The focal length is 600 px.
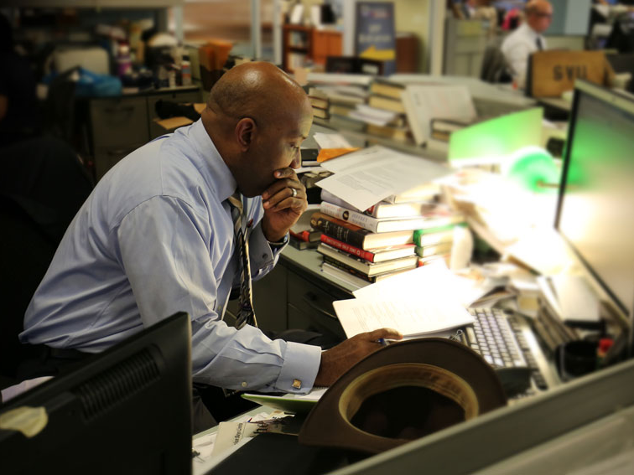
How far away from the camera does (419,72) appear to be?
188 inches

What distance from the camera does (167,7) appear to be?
4.98 feet

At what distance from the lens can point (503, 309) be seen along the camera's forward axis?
1.09 meters

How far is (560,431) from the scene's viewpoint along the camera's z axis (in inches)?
28.3

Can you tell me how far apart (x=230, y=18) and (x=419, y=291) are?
72cm

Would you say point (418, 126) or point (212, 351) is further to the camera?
point (418, 126)

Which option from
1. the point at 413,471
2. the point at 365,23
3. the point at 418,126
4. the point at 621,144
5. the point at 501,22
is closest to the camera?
the point at 413,471

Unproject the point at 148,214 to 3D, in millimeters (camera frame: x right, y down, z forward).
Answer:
(-292, -39, 1042)

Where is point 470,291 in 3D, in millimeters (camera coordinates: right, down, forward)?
(308, 109, 1213)

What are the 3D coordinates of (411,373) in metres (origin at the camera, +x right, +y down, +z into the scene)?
(0.14, 0.21, 0.93)

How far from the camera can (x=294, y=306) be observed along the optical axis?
1521 millimetres

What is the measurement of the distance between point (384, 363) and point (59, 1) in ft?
6.48

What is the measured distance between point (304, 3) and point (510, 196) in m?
5.21

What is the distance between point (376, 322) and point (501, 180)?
0.58 m

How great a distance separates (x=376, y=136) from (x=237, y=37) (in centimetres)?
161

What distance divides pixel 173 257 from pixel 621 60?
363cm

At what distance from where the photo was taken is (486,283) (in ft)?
3.94

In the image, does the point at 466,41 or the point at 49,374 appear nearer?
the point at 49,374

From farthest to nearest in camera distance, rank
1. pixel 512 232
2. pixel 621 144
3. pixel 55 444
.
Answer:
pixel 512 232
pixel 621 144
pixel 55 444

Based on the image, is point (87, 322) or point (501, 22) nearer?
point (87, 322)

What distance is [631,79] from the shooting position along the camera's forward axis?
3.66m

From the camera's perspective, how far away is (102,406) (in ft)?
1.70

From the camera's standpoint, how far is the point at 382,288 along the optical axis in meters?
1.32
